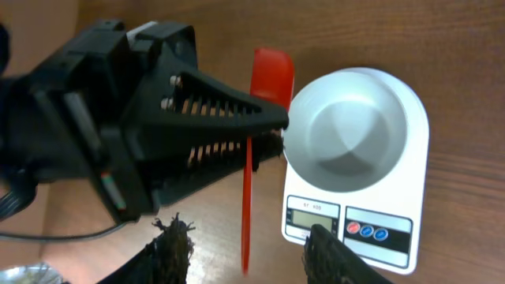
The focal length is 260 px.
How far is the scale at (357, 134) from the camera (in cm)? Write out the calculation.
True span ≈ 14.3 cm
Edge pixels: (288, 162), (424, 174)
Span in the image = √((424 - 288)² + (174 - 162)²) = 137 px
Distance = focal length · true span / span in the image = 260 · 14.3 / 137 = 27.1 cm
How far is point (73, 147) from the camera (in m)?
0.106
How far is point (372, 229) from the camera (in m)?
0.285
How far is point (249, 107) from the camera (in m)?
0.141
